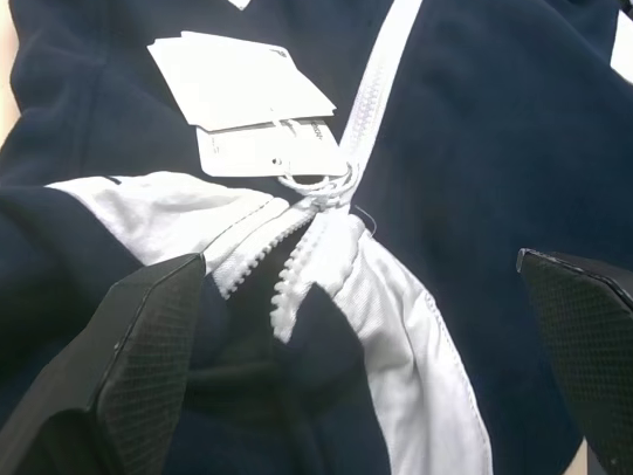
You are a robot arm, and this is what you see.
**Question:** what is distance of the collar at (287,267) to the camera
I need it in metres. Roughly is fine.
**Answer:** 0.13m.

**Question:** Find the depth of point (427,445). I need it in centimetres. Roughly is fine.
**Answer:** 13cm.

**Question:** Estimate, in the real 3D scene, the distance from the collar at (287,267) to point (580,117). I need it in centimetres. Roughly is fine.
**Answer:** roughly 15cm

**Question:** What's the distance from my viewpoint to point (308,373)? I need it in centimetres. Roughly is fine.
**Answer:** Somewhere near 12cm.

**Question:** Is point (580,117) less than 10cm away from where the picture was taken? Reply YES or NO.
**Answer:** NO

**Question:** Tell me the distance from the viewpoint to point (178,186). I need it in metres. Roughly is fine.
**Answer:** I'd say 0.14m.

